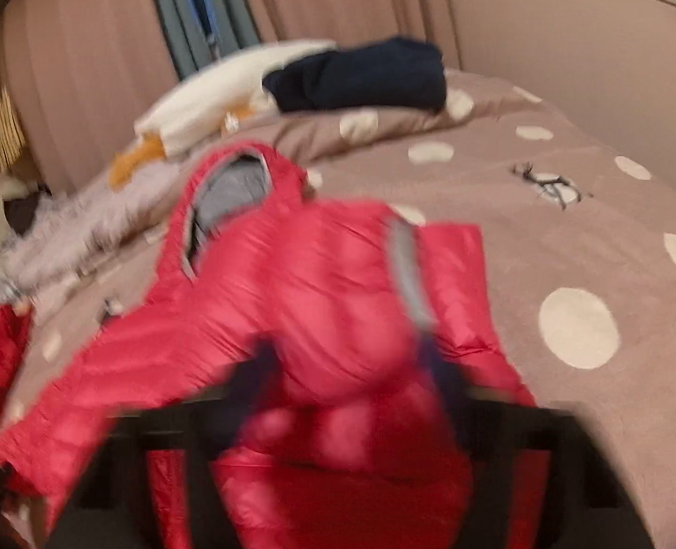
the spot at pixel x=449, y=192 depth value: 27cm
straight-line distance the spot at pixel x=361, y=122 to the spot at pixel x=131, y=374: 42cm
the spot at pixel x=504, y=289 observed depth: 18cm
the spot at pixel x=131, y=374-to-spot at pixel x=404, y=52 depth gap: 19cm
nearest to cam (the spot at pixel x=490, y=249|the spot at pixel x=361, y=122): The spot at pixel x=490, y=249
depth to the spot at pixel x=264, y=134: 38cm
Distance (the spot at pixel x=504, y=289, the spot at pixel x=449, y=192): 13cm
dist the spot at pixel x=490, y=249 to the spot at pixel x=404, y=52: 39cm
